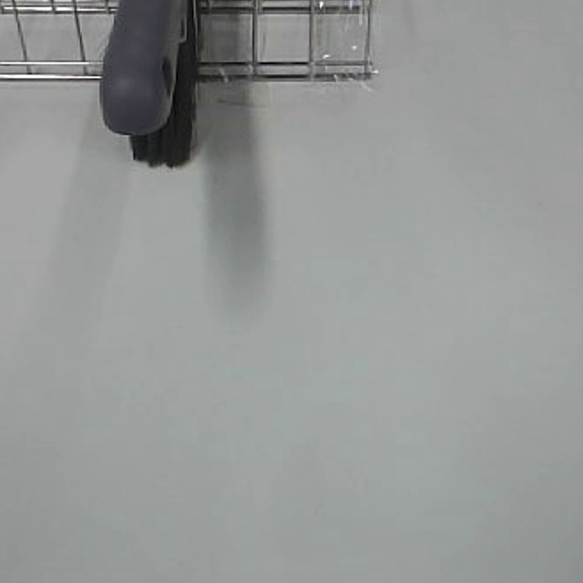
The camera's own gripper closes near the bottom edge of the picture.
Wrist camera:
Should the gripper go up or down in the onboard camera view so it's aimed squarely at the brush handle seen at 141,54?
up
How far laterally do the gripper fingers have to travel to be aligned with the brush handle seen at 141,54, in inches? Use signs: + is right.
-1.6
